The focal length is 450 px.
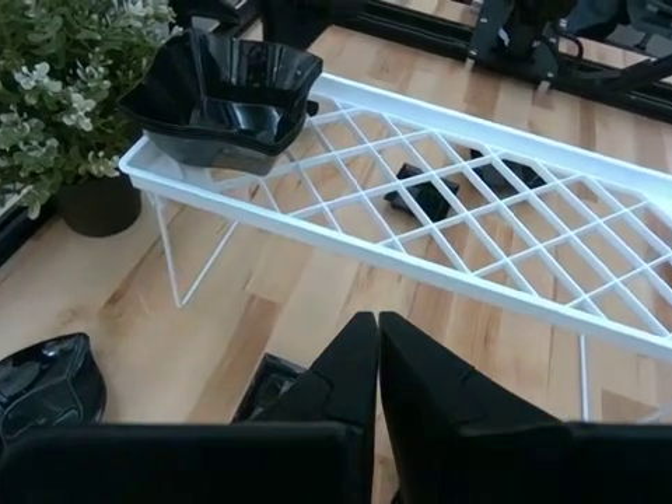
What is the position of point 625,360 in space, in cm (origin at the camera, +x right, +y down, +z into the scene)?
(24.7, 9.3, 38.2)

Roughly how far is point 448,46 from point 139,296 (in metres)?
0.535

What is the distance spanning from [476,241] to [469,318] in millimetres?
89

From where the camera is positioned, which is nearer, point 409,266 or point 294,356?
point 409,266

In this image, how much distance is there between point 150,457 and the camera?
0.115 ft

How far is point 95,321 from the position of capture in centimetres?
34.8

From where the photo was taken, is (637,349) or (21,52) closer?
(637,349)

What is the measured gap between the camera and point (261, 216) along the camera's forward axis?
238 mm

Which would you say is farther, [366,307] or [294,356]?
[366,307]

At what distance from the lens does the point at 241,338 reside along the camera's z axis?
1.160ft

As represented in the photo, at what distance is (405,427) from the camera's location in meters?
0.081

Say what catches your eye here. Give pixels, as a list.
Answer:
- tray (475, 209)

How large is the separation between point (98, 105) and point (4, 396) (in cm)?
19.3

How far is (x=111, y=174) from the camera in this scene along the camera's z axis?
27.4 centimetres

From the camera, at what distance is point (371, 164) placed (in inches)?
19.38

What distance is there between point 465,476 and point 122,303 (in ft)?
1.176

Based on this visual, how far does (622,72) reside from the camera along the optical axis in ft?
1.973

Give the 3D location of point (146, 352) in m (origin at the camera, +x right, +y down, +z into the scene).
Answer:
(-0.142, 0.075, 0.338)
